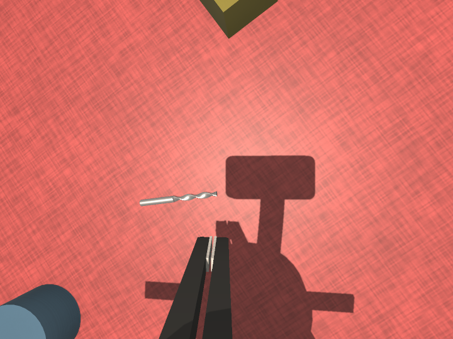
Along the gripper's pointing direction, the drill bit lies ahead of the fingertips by 0.055 metres.
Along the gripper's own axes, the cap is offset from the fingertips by 0.114 metres to the left, 0.066 metres down and 0.015 metres forward.
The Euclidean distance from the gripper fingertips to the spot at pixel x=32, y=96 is 0.189 metres.
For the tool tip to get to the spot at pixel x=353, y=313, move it 0.091 metres to the right, 0.069 metres down and 0.026 metres forward.
